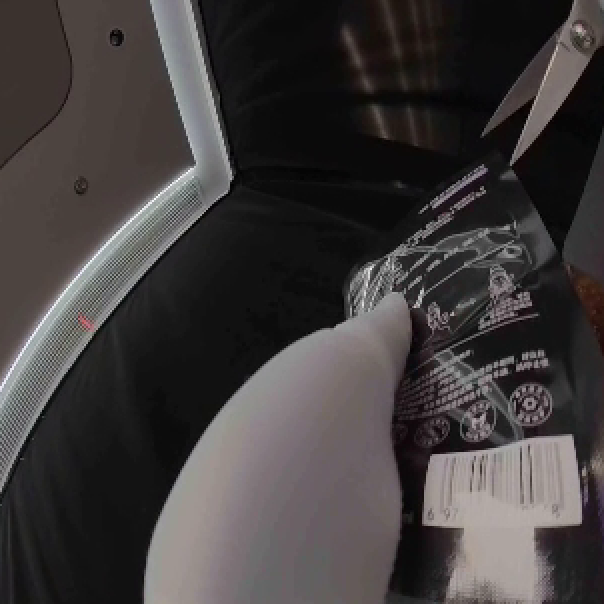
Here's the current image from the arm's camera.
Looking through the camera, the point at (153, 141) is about 46.1 inches away.
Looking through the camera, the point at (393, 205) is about 43.9 inches away.
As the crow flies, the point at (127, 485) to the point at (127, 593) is 9.7 inches.
